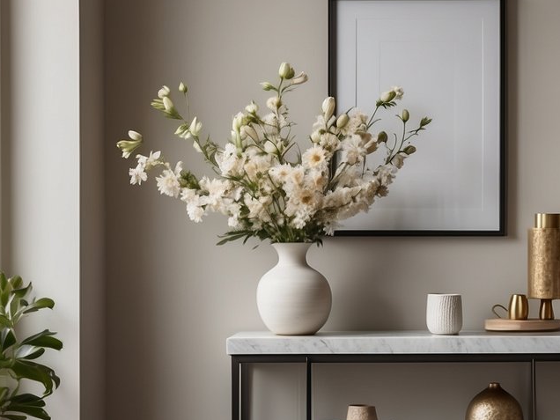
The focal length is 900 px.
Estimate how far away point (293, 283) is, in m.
2.852
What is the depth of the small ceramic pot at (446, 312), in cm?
285.5
